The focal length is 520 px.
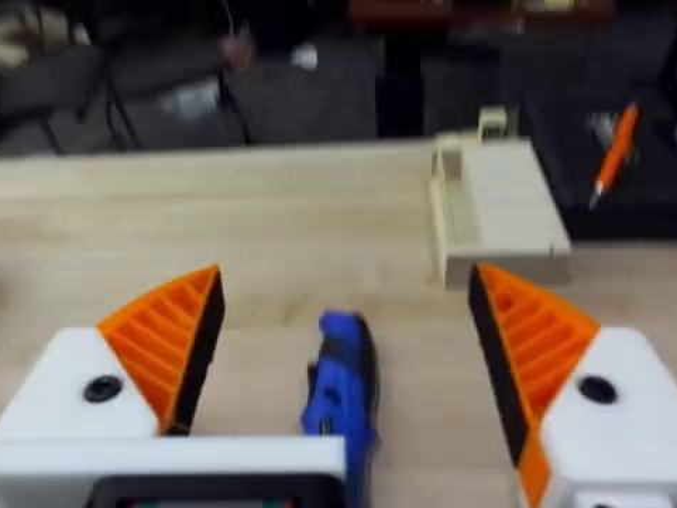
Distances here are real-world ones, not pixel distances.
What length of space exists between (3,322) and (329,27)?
332.1cm

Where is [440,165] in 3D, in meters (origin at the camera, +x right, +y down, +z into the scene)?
(0.119, -0.103, 0.600)

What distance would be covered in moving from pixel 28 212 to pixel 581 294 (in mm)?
657

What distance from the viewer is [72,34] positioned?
2935mm

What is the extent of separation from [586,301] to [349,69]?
269.3 cm

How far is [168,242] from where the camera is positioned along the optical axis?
596 millimetres

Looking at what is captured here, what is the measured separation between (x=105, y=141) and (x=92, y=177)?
1.92m

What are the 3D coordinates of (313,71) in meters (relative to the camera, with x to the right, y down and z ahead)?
(-0.142, -1.056, 2.960)

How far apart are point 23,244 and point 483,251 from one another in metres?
0.53

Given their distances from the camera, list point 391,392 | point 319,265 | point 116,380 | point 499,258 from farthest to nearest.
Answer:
1. point 319,265
2. point 499,258
3. point 391,392
4. point 116,380

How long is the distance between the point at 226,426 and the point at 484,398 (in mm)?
212

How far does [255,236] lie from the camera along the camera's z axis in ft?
1.93

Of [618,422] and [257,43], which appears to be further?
[257,43]

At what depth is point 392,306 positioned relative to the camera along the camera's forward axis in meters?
0.50

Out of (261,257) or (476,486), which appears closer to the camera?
(476,486)

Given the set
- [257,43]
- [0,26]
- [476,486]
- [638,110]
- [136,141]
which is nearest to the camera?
[476,486]

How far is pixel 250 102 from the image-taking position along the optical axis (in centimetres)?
274.3

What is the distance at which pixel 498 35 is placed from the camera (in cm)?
303.9

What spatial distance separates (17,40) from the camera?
11.021 feet

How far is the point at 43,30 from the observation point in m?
3.03

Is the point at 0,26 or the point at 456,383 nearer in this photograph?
the point at 456,383

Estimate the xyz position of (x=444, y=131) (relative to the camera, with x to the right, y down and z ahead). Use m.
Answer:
(0.480, -0.552, 2.323)

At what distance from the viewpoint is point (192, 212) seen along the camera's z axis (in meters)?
0.63
